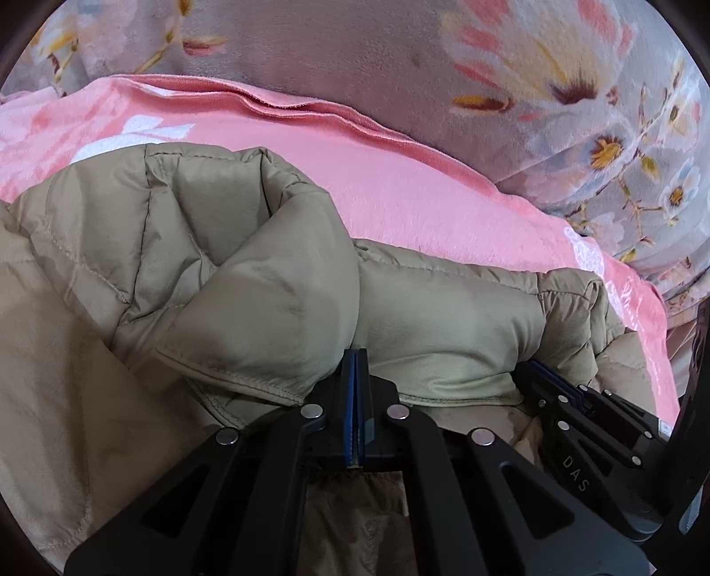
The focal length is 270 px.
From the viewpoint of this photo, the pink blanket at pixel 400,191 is 19.7 centimeters away.
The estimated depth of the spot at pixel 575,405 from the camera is 10.0 centimeters.
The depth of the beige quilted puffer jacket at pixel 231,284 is 8.2 centimeters.
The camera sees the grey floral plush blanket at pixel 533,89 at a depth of 14.9 centimeters.
